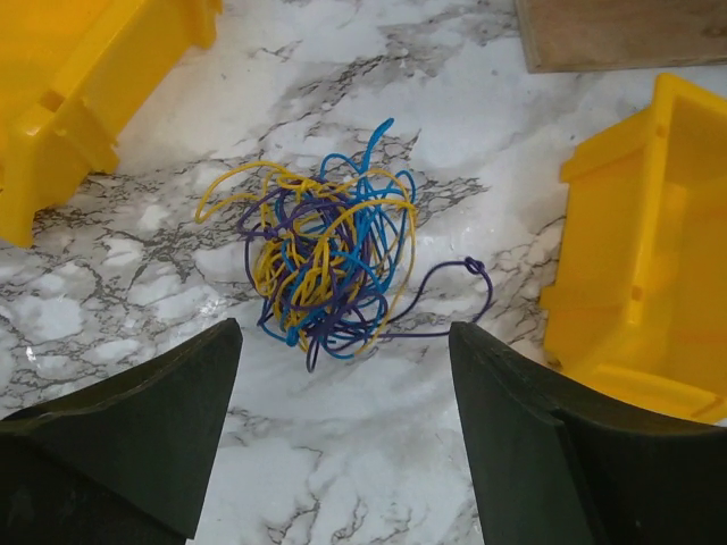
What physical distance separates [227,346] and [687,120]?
10.93 inches

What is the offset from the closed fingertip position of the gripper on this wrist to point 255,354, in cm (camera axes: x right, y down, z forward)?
(-5.5, 2.4, 9.6)

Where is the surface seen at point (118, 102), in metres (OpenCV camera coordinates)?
(-0.117, -0.083, 0.209)

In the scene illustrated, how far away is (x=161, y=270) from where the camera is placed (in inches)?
9.35

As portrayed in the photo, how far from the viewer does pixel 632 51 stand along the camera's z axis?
318 mm

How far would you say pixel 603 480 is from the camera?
2.27 inches

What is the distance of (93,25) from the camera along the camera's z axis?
16.7 centimetres

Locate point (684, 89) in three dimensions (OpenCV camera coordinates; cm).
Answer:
(17.1, -10.2, 23.7)

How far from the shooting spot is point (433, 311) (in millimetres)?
274

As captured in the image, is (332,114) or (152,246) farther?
(332,114)

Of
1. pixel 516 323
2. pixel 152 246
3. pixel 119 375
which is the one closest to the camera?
pixel 119 375

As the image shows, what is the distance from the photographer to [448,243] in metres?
0.28

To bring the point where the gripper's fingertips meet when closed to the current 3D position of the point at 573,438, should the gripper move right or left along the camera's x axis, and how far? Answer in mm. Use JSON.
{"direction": "right", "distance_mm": 38}

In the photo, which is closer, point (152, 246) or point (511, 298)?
point (152, 246)

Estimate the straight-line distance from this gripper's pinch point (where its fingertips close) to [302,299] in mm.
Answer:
72

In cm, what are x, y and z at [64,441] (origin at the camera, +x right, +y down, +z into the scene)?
(-4.3, 2.3, 6.3)

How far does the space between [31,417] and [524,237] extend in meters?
0.28

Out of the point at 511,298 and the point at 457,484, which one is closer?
the point at 457,484

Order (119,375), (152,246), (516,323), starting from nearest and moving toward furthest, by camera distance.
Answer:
(119,375), (152,246), (516,323)

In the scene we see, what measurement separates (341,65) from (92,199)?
16.2 centimetres

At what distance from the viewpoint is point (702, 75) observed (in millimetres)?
346

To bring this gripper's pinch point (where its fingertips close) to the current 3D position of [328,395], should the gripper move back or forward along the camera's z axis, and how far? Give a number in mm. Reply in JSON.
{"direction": "forward", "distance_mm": 104}

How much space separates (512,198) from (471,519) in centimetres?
20.4

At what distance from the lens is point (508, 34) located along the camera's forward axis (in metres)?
0.31

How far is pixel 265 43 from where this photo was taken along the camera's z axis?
26.2cm

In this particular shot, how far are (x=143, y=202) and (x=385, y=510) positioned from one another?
21.9 cm

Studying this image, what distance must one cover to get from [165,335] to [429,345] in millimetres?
150
